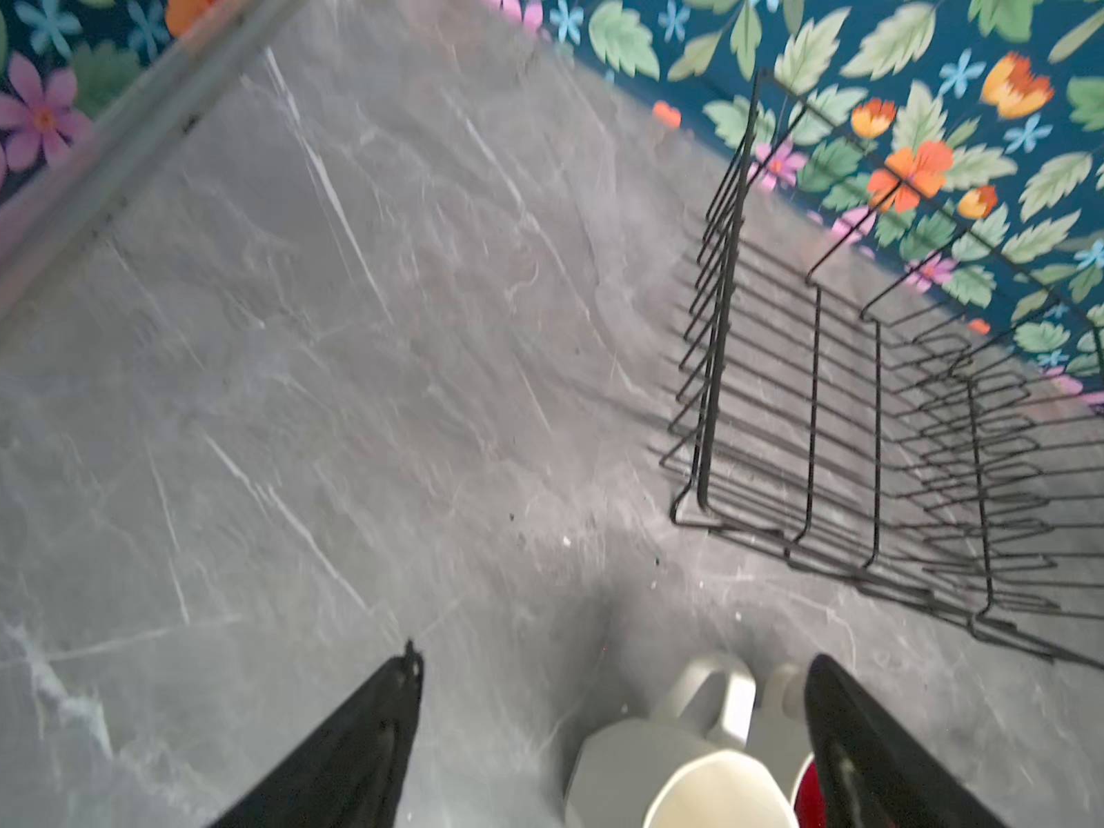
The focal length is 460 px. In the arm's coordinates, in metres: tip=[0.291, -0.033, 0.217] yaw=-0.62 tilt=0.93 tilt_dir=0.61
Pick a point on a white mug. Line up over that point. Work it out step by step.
White mug: at (657, 774)
Spot straight below the gripper: (465, 647)
Error right in the image ≈ 0.070 m
Error up in the image ≈ -0.045 m
Image right, in the arm's axes = (cos(yaw), sin(yaw)) = (cos(-0.62), sin(-0.62)) = (0.814, -0.581)
Image up, in the arm's axes = (-sin(yaw), cos(yaw)) = (0.581, 0.814)
Move = error right × image right + error up × image up = 0.070 × (0.814, -0.581) + (-0.045) × (0.581, 0.814) = (0.031, -0.077) m
Goal = tip + move = (0.291, -0.033) + (0.031, -0.077) = (0.322, -0.110) m
Distance to move = √(0.031² + (-0.077)²) = 0.083 m
Lined up to begin with (within 0.02 m)? 0.083 ≥ 0.02, so no
